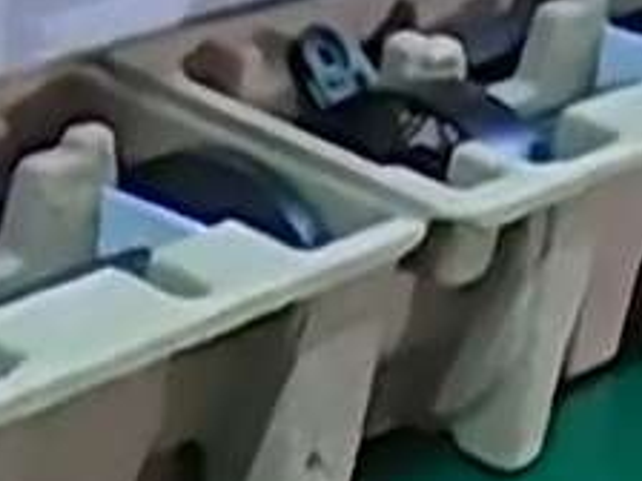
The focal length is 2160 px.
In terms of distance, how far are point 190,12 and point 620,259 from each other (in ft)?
0.527

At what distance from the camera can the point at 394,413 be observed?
26.60 inches

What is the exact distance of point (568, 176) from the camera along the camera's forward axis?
0.602m

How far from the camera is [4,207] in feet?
1.971

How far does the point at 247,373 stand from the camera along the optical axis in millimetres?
574

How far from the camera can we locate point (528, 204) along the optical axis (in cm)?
59.7

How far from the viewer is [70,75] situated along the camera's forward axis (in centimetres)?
64.9

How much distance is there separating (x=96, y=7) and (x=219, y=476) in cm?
16.0

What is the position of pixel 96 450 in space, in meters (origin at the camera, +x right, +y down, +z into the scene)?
(-0.059, 0.055, 0.558)

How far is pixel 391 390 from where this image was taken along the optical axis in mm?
668

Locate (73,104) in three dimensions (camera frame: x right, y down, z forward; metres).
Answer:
(-0.073, -0.040, 0.635)

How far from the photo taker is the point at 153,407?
0.563 metres

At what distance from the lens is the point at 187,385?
1.928 feet

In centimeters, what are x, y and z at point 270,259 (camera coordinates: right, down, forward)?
(-1.3, 0.5, 54.4)
